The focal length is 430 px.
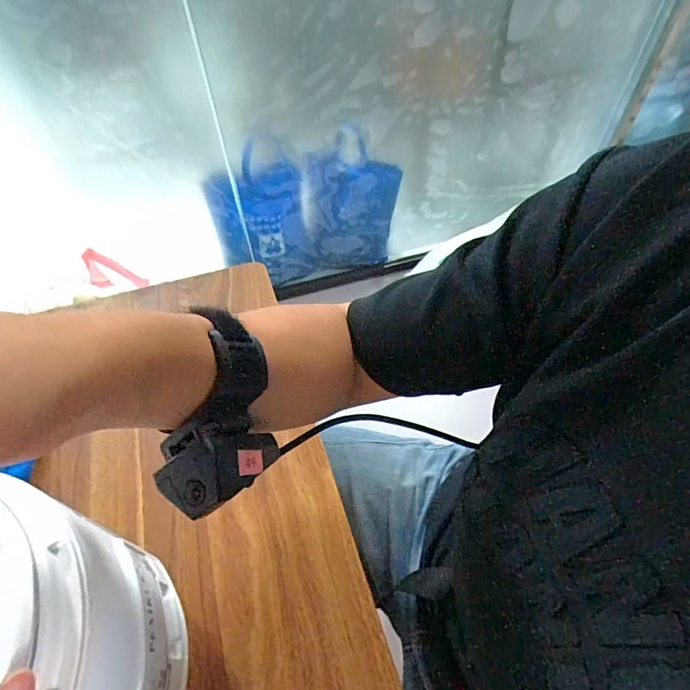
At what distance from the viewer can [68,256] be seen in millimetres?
1225

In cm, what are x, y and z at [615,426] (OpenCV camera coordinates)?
(20.6, 6.2, 32.7)

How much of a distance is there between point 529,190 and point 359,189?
2.033 ft

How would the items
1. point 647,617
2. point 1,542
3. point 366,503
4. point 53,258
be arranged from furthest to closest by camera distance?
point 53,258
point 366,503
point 647,617
point 1,542

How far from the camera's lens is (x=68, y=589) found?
0.659 feet

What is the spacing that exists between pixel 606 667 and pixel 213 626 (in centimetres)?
28.9

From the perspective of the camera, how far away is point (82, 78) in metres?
0.895

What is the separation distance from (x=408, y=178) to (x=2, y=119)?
40.47 inches

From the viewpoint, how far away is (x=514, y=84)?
1221mm

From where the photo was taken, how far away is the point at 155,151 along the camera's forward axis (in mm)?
1055

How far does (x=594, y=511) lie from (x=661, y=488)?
0.050 meters

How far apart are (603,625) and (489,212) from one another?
1.391 m

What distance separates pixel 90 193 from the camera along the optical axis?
110.3cm

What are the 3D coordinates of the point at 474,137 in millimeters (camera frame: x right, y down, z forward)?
(390, -624, 1288)

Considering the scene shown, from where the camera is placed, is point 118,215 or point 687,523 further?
point 118,215

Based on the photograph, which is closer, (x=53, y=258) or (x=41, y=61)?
(x=41, y=61)

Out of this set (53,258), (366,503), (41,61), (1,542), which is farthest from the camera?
(53,258)

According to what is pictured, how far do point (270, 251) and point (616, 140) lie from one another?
1.203 meters

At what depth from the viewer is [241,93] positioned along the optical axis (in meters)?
1.015

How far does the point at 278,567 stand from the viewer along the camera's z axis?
0.363 meters

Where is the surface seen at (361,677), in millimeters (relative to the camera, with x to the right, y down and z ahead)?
(12, 245, 316)

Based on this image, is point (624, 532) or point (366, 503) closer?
point (624, 532)

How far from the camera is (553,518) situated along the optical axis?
347mm
